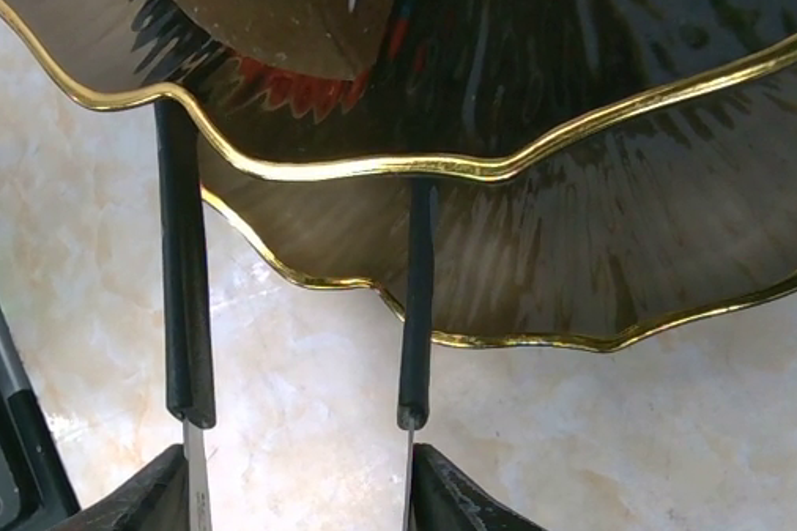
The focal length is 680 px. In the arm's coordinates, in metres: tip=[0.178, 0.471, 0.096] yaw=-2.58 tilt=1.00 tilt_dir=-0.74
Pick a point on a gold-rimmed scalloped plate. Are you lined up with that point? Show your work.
Gold-rimmed scalloped plate: at (448, 107)
Where the gripper would land if lowered vertically: (399, 445)
Error right in the picture: about 0.041 m
Error up in the picture: about 0.051 m
Picture right, in the arm's axes = (cos(yaw), sin(yaw)) = (cos(-2.58), sin(-2.58)) = (-0.846, -0.533)
Picture up, in the arm's axes = (-sin(yaw), cos(yaw)) = (0.533, -0.846)
Move = error right * picture right + error up * picture up = 0.041 * (-0.846, -0.533) + 0.051 * (0.533, -0.846) = (-0.008, -0.065) m
Target = tip + move = (0.178, 0.471) + (-0.008, -0.065) = (0.170, 0.406) m
Distance to move = sqrt((-0.008)^2 + (-0.065)^2) = 0.065 m
Lined up (within 0.02 m)? 0.065 >= 0.02, so no
